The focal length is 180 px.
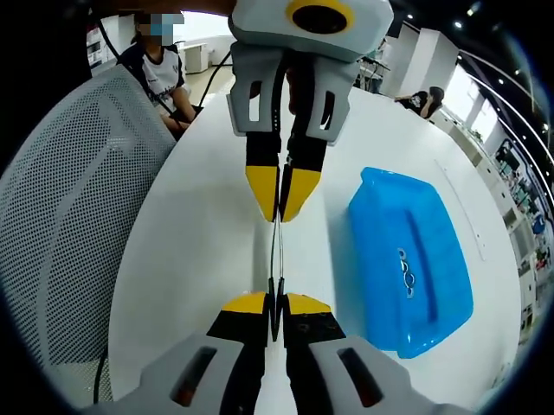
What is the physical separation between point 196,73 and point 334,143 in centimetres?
453.8

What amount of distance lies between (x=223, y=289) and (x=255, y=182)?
3.38 inches

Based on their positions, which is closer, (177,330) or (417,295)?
(177,330)

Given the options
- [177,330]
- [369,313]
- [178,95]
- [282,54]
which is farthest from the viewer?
[178,95]

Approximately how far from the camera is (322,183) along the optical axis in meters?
0.212

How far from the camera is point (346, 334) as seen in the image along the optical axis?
0.391 ft

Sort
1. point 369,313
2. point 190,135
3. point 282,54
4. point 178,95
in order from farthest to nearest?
point 178,95 > point 190,135 > point 369,313 > point 282,54

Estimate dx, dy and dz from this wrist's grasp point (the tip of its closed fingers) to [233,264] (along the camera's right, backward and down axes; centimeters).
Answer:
(-4.2, -1.8, -1.7)

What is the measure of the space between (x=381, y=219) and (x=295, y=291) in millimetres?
92

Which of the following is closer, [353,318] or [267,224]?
[353,318]

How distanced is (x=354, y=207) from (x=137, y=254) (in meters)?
0.222

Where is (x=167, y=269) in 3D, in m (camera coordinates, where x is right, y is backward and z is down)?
(-0.095, -0.130, 0.050)

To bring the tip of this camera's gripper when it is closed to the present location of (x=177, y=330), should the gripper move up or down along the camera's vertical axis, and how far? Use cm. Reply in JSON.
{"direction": "down", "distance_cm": 3.1}

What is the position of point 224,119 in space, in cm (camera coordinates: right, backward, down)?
(-9.2, -27.3, -15.5)

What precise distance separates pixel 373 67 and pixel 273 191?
95.61 inches

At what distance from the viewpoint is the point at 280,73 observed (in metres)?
0.091

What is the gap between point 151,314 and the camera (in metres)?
0.105

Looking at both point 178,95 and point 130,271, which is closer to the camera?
point 130,271

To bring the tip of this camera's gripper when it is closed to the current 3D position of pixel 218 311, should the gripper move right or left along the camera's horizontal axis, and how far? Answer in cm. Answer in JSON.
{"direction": "left", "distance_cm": 5.0}

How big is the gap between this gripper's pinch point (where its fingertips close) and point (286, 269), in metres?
0.026

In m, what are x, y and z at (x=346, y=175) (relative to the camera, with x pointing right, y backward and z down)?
(0.090, -0.229, -0.048)

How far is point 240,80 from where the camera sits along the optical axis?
0.293ft

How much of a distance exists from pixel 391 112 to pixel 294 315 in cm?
67.8

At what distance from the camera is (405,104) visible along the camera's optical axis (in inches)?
61.11

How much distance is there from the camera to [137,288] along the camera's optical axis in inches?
4.45

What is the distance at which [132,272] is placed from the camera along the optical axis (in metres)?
0.120

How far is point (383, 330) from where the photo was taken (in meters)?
0.101
